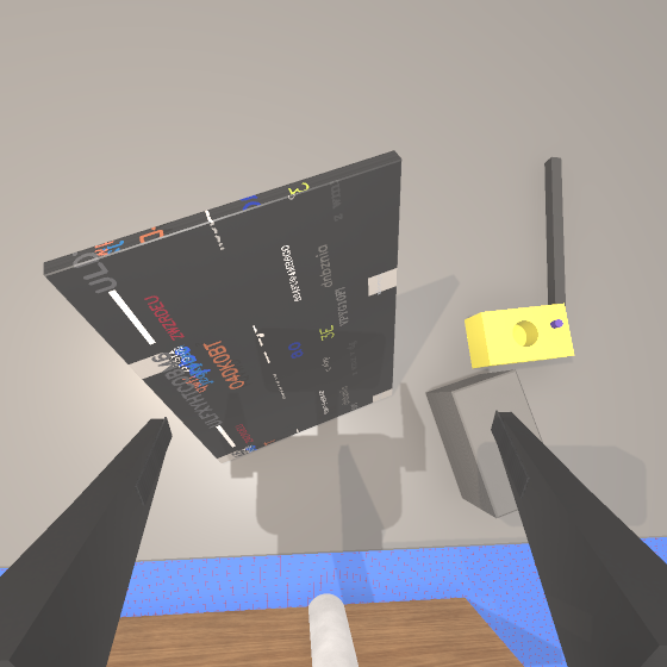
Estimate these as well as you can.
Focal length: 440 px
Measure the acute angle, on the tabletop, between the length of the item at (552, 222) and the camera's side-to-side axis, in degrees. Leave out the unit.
87
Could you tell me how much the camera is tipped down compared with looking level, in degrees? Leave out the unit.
80
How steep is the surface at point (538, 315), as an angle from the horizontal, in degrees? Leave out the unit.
0
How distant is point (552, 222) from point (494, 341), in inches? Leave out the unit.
5.3
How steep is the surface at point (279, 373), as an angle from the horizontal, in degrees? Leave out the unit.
62
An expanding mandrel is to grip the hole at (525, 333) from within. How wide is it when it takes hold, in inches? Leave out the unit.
0.8
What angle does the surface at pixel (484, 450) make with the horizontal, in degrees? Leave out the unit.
0
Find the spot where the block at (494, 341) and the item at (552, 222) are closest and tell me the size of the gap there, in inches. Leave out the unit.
0.3
